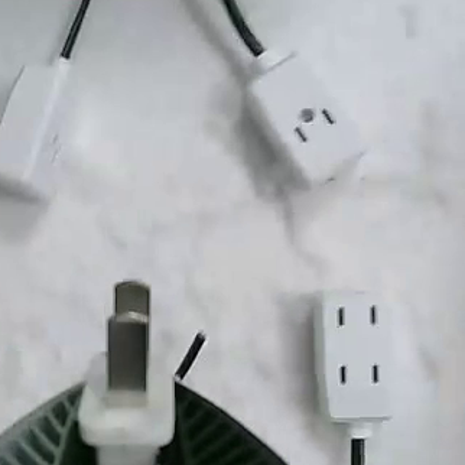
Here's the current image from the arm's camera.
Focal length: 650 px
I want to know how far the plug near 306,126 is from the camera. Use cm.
25.1 cm

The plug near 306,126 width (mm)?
27 mm

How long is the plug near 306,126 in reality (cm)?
5.4 cm

